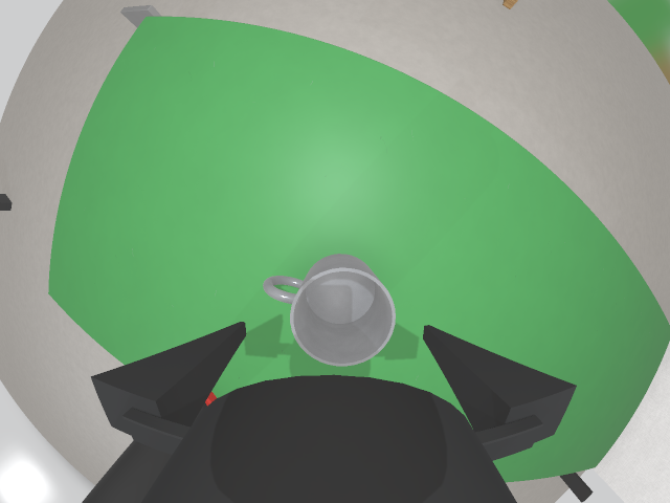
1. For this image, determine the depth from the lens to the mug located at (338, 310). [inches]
12.8
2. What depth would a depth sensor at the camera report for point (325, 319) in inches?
12.8
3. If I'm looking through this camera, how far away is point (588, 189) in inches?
46.8
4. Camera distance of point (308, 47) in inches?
11.5
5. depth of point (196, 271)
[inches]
12.7
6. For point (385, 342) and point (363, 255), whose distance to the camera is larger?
point (363, 255)
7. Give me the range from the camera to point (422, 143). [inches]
12.1
